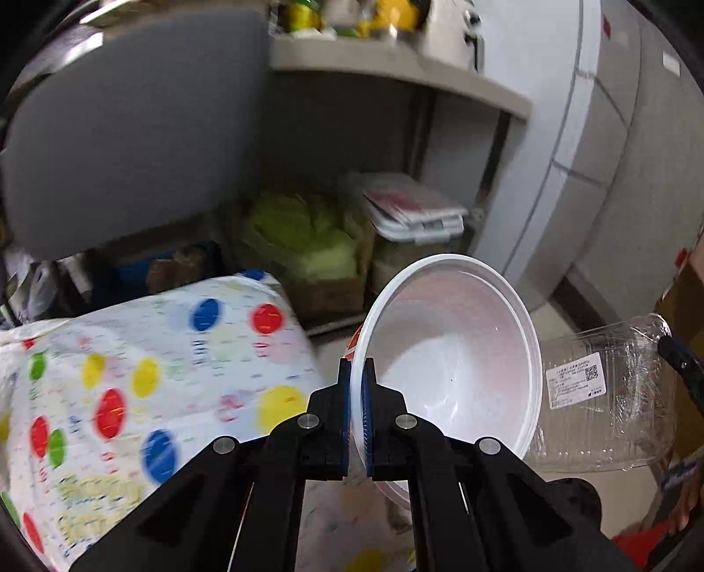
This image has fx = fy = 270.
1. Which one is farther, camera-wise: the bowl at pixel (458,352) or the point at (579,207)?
the point at (579,207)
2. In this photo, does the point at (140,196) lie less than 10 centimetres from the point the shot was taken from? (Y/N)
N
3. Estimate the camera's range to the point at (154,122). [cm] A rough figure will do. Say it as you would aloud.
seventeen centimetres
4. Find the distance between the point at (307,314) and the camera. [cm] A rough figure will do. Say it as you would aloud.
sixty-eight centimetres
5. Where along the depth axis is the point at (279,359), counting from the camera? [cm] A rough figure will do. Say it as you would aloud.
twenty-two centimetres
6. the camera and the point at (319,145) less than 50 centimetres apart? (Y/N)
N
